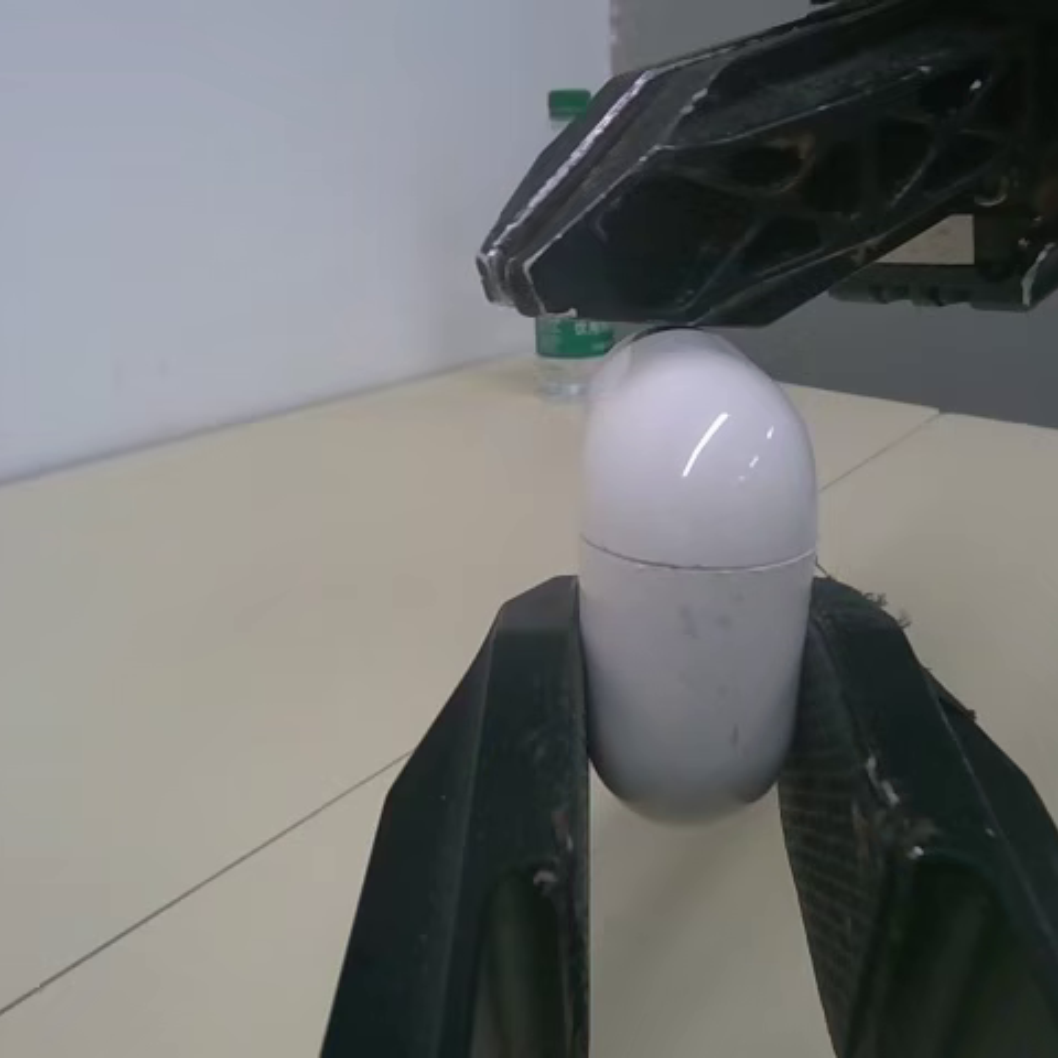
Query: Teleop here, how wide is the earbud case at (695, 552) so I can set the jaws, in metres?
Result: 0.020 m
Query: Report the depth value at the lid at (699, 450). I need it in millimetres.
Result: 70 mm
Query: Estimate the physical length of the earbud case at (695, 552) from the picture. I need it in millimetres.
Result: 44 mm
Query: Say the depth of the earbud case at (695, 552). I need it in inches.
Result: 2.7 in
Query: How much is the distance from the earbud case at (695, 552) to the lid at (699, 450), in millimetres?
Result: 8 mm
